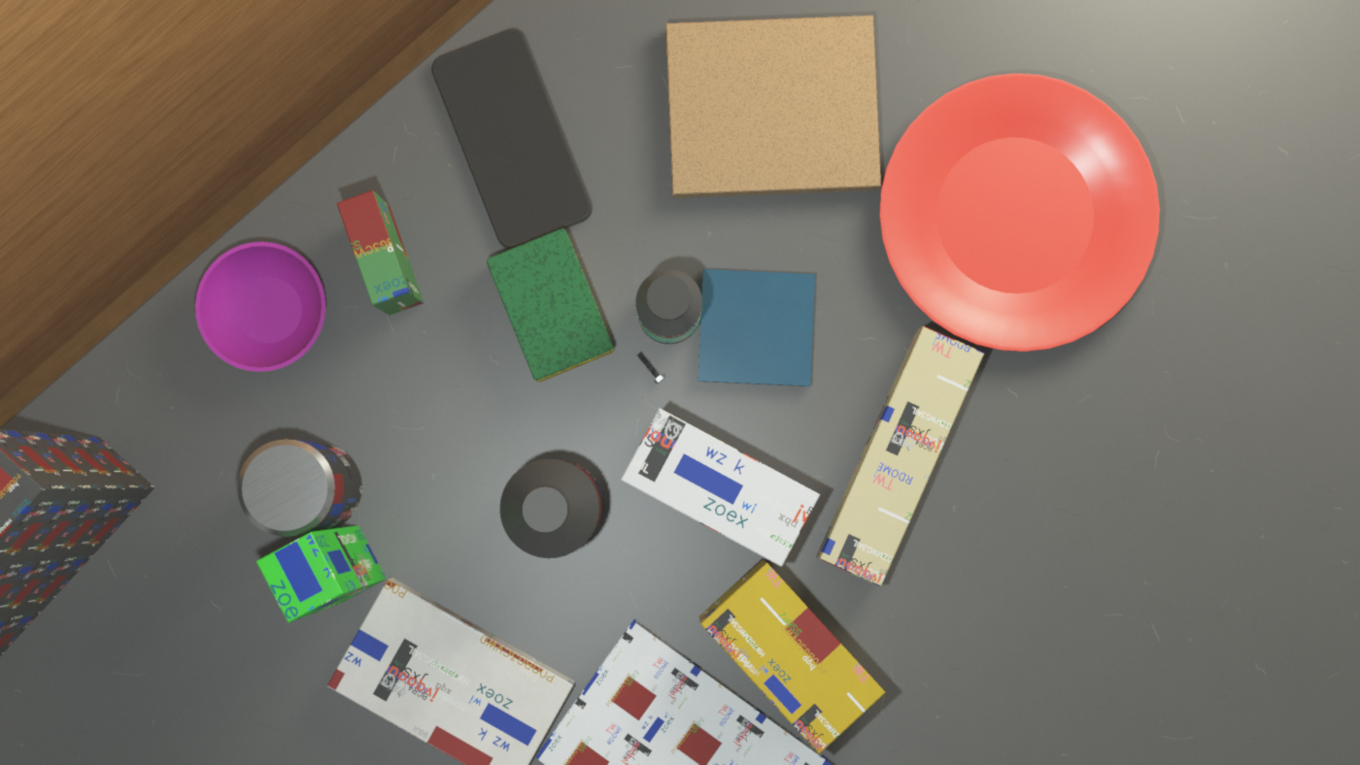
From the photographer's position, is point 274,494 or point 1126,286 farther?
point 1126,286

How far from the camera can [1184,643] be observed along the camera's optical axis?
1.399 metres

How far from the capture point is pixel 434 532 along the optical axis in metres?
1.402

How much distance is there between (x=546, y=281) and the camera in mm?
1381

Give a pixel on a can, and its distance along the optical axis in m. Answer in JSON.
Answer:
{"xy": [298, 487], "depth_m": 1.282}

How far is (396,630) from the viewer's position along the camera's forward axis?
4.500 feet

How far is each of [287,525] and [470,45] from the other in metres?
0.389

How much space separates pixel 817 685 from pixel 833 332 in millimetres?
266

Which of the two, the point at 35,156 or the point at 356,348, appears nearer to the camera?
the point at 356,348

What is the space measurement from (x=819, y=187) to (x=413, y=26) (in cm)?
81.3

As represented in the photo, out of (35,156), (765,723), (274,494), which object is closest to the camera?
(274,494)

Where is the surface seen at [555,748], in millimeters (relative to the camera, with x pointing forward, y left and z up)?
(1365, 90, -264)

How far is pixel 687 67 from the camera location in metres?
1.400

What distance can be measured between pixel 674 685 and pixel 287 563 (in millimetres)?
309

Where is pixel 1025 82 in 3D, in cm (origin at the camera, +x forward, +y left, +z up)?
(140.0, -25.5, 22.2)

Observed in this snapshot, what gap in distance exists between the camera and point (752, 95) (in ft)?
4.591

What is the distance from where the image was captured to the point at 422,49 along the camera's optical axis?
6.919 ft

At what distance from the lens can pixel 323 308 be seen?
1.379 metres
